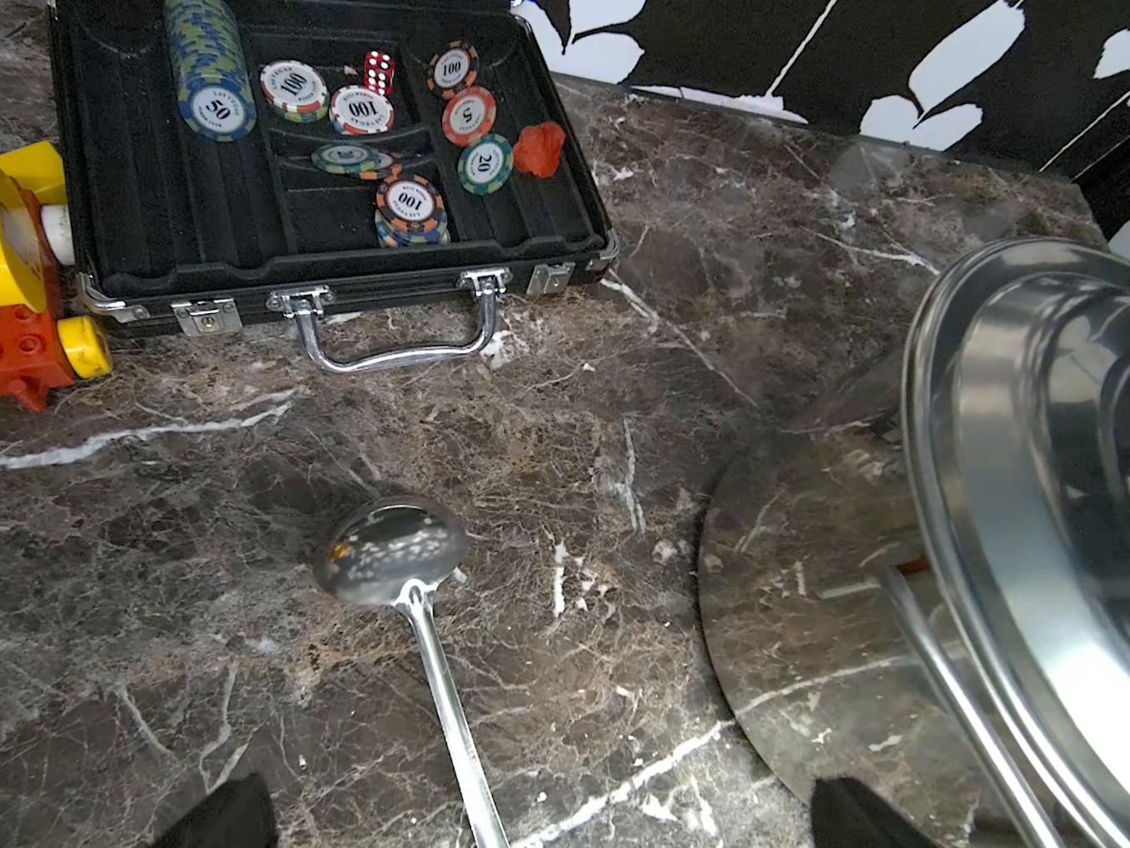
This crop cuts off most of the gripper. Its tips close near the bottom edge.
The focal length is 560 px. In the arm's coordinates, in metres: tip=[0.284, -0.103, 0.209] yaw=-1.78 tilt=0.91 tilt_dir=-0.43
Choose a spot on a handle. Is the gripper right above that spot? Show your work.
Handle: pixel (490, 831)
Where the gripper would land: (426, 764)
Gap right in the image ≈ 0.030 m
Gap up in the image ≈ -0.026 m
Image right, in the arm's axes = (cos(yaw), sin(yaw)) = (cos(-1.78), sin(-1.78)) = (-0.208, -0.978)
Image up, in the arm's axes = (-sin(yaw), cos(yaw)) = (0.978, -0.208)
Move = gap right * image right + gap up * image up = 0.030 * (-0.208, -0.978) + (-0.026) * (0.978, -0.208) = (-0.032, -0.024) m
Goal = tip + move = (0.284, -0.103) + (-0.032, -0.024) = (0.252, -0.127) m
Length of the move = sqrt((-0.032)^2 + (-0.024)^2) = 0.040 m
Lined up (within 0.02 m)? 0.040 >= 0.02, so no
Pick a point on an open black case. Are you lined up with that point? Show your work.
Open black case: pixel (316, 225)
Where the gripper would land: (426, 764)
Gap right in the image ≈ -0.089 m
Gap up in the image ≈ 0.275 m
Image right, in the arm's axes = (cos(yaw), sin(yaw)) = (cos(-1.78), sin(-1.78)) = (-0.208, -0.978)
Image up, in the arm's axes = (-sin(yaw), cos(yaw)) = (0.978, -0.208)
Move = gap right * image right + gap up * image up = -0.089 * (-0.208, -0.978) + 0.275 * (0.978, -0.208) = (0.287, 0.030) m
Goal = tip + move = (0.284, -0.103) + (0.287, 0.030) = (0.571, -0.073) m
Length of the move = sqrt(0.287^2 + 0.030^2) = 0.289 m
Lined up (within 0.02 m)? 0.289 >= 0.02, so no
